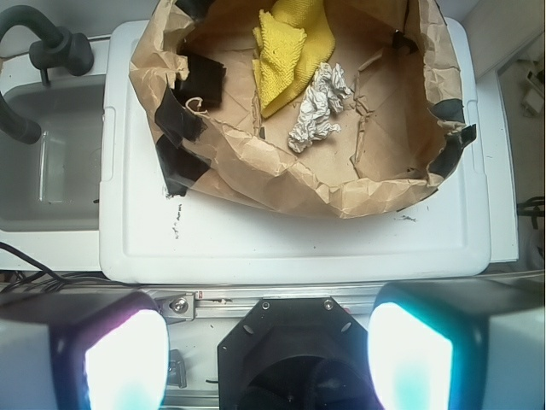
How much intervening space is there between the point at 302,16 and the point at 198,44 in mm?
115

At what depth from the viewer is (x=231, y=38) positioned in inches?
11.84

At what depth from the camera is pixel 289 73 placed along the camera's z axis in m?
0.263

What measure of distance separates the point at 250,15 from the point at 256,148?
0.650ft

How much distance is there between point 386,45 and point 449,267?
242mm

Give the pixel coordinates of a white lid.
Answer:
(290, 243)

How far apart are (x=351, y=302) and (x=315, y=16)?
29.4 centimetres

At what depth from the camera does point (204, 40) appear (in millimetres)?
302

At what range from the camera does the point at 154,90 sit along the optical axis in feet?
0.621

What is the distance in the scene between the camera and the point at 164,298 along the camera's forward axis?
0.285 m

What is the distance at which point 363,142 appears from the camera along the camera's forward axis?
287 mm

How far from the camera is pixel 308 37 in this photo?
281mm

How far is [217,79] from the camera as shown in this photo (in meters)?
0.285

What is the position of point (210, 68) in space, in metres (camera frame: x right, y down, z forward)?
(-0.050, -0.142, 0.281)

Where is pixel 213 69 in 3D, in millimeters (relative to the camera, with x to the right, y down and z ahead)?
(-46, -142, 282)
